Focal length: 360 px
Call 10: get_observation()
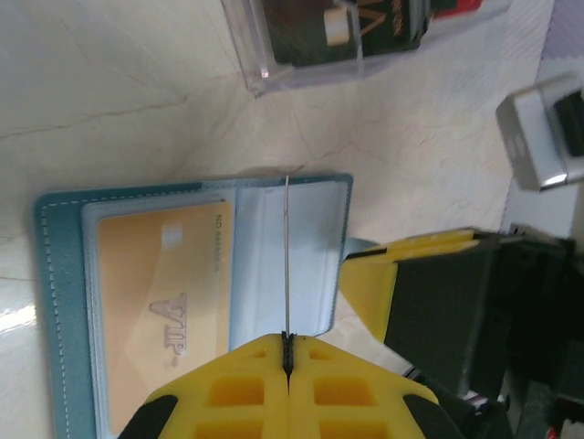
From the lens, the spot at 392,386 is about 6cm away.
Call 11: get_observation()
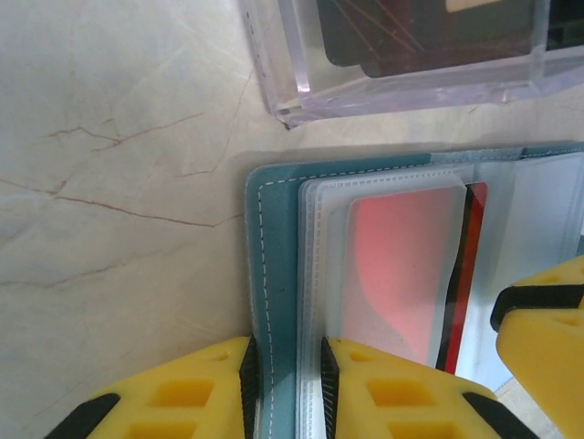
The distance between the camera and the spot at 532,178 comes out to 13cm.
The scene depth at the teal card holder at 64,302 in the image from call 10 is 12cm.
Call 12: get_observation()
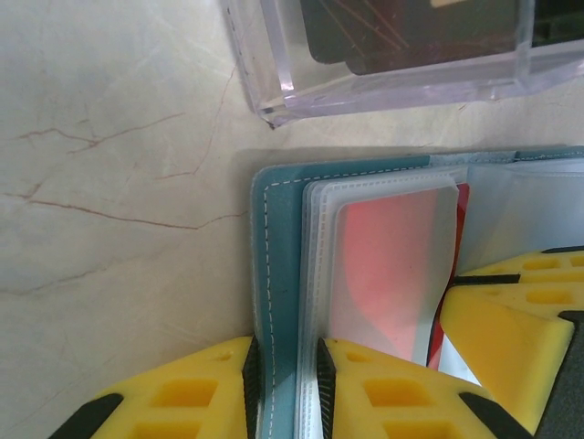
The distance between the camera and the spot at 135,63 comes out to 6cm.
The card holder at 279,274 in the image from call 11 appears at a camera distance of 9cm.
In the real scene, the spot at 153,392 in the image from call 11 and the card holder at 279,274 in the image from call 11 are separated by 4cm, point to point.
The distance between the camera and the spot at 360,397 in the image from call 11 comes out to 6cm.
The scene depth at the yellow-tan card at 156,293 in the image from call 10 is 13cm.
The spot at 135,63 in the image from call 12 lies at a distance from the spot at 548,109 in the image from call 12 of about 15cm.
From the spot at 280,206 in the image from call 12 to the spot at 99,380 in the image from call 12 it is 5cm.
